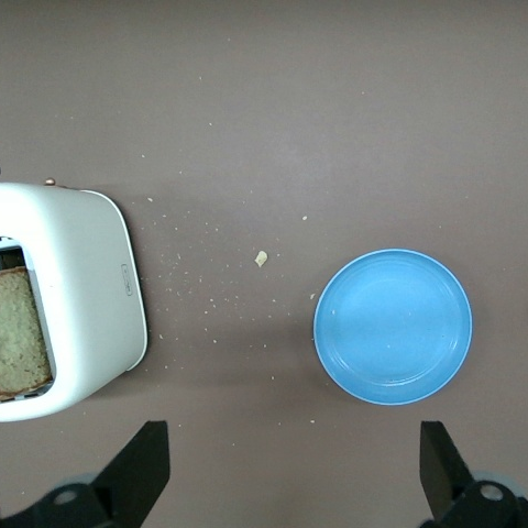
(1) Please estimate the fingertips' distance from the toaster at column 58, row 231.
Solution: Roughly 342 millimetres.
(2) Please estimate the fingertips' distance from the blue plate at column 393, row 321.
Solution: Roughly 399 millimetres.
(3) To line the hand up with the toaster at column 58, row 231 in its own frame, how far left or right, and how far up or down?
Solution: 235 millimetres to the left; 76 millimetres up.
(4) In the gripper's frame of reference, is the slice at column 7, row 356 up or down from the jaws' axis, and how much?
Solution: 40 millimetres down.
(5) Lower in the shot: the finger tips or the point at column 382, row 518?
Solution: The point at column 382, row 518.
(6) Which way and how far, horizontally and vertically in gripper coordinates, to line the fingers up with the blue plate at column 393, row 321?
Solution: 101 millimetres to the right; 40 millimetres down.
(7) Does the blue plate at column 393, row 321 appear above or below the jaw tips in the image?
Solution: Above.
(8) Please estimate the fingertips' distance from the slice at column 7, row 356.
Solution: Roughly 364 millimetres.
